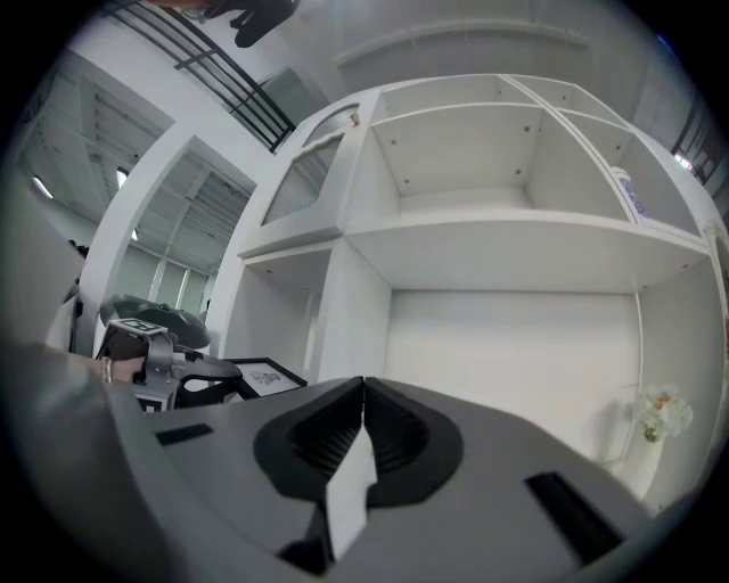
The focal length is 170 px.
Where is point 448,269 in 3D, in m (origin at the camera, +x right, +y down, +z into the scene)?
(0.135, -0.035, 0.266)

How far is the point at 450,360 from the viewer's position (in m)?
0.32

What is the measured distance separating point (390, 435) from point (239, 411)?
0.07 meters

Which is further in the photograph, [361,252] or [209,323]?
[209,323]

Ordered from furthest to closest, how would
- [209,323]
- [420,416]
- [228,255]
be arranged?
1. [228,255]
2. [209,323]
3. [420,416]

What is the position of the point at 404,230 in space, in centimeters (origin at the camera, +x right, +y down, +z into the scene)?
(4.4, -7.0, 19.0)

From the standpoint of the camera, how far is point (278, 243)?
0.872 ft

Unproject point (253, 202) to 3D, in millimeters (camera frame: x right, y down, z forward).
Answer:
(-935, -734, 1175)

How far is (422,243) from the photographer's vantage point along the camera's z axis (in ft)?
0.68

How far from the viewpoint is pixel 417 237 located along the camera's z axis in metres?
0.20

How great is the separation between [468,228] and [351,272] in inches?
6.21

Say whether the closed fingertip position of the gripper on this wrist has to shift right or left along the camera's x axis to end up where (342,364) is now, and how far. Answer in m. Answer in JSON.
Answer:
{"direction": "left", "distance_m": 0.025}

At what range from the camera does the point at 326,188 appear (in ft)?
0.82

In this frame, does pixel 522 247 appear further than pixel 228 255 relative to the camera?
No

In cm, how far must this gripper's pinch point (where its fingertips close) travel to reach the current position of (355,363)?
15.6

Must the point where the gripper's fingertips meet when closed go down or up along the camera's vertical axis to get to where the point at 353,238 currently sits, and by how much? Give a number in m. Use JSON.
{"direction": "up", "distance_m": 0.123}

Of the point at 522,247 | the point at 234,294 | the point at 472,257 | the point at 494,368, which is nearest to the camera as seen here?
the point at 522,247

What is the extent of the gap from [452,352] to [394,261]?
0.23 m

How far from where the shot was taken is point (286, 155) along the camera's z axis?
4.123ft

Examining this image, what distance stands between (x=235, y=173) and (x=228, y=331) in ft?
5.74

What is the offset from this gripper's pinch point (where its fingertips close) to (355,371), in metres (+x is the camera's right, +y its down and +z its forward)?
(-0.009, 0.073, 0.144)

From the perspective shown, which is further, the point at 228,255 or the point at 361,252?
the point at 228,255

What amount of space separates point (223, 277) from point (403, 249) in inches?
49.87

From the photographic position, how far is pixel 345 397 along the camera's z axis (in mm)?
86

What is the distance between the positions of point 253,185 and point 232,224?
1.47 m

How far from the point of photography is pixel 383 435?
82mm

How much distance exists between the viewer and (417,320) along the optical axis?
0.38 metres
